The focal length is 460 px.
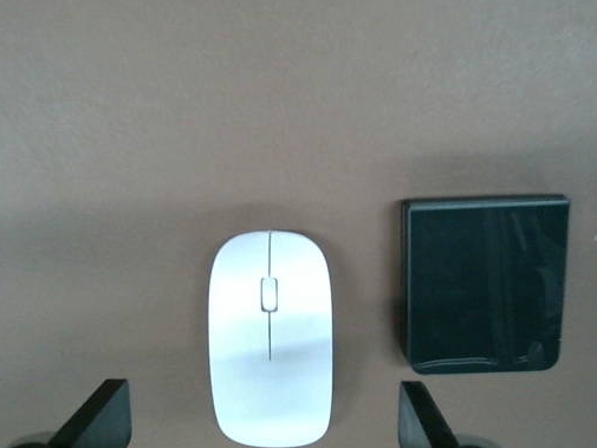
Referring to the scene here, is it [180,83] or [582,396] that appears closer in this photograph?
[180,83]

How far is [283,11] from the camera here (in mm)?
205

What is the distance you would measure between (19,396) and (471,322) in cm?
23.6

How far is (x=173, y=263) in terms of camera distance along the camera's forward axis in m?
0.225

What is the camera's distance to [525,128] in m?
0.211

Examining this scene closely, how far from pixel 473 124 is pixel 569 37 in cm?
5.5

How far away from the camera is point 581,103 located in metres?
0.209

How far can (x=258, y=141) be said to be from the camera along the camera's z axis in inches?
8.44

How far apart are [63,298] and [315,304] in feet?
0.423

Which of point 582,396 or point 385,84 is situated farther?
point 582,396

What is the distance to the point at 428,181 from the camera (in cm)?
21.6

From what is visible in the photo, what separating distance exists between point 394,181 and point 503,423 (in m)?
0.139

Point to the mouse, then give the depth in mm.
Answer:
(270, 338), 205 mm

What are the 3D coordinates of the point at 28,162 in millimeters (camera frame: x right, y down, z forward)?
(-130, -30, 218)

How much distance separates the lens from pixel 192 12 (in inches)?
8.09

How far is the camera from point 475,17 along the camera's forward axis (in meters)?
0.204

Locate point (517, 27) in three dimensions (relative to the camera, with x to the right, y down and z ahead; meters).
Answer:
(0.097, -0.087, 0.204)

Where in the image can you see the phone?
[484, 297]

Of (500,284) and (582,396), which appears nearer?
(500,284)
